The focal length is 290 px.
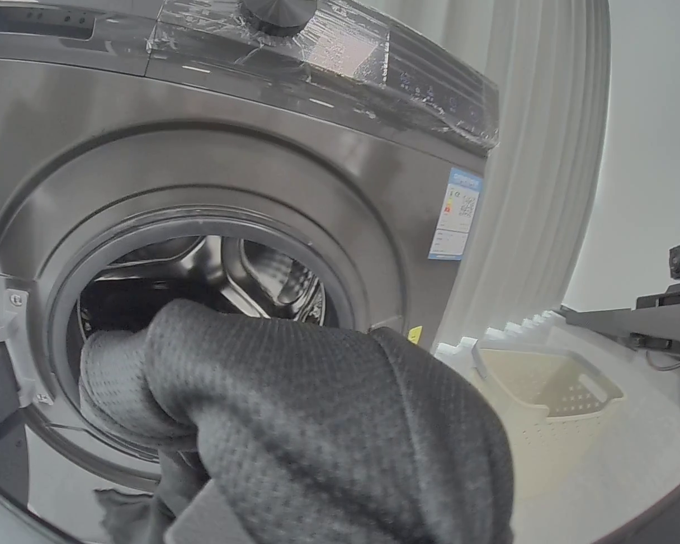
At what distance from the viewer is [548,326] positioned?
1796 millimetres

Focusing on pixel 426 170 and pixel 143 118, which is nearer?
pixel 143 118

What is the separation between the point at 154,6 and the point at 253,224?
7.15 inches

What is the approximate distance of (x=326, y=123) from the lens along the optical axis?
8.48 inches

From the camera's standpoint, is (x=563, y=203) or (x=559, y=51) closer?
(x=559, y=51)

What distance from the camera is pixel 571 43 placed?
983 millimetres

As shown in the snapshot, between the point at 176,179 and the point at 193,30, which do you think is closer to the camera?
the point at 193,30

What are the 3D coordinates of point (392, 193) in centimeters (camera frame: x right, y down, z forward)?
(5.2, -7.5, 27.4)

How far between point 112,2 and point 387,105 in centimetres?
23.3

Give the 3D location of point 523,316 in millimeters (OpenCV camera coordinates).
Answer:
(1108, 310, 1626)

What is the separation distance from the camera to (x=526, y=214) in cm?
120.0

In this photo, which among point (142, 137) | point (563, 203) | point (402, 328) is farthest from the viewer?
point (563, 203)

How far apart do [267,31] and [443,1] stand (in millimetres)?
829

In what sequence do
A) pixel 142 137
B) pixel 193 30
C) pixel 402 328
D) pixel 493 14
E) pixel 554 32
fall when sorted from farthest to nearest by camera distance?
1. pixel 554 32
2. pixel 493 14
3. pixel 402 328
4. pixel 142 137
5. pixel 193 30

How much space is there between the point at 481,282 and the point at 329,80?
121.4cm

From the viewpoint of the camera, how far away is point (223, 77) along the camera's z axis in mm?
167

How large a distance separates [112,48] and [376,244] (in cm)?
28.3

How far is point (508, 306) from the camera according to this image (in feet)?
4.747

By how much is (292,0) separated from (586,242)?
2560 millimetres

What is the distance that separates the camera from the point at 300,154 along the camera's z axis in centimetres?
22.2

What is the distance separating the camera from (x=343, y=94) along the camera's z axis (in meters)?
0.207

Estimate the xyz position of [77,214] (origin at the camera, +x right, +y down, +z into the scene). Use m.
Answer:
(-0.199, -0.034, 0.170)

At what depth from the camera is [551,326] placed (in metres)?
1.781
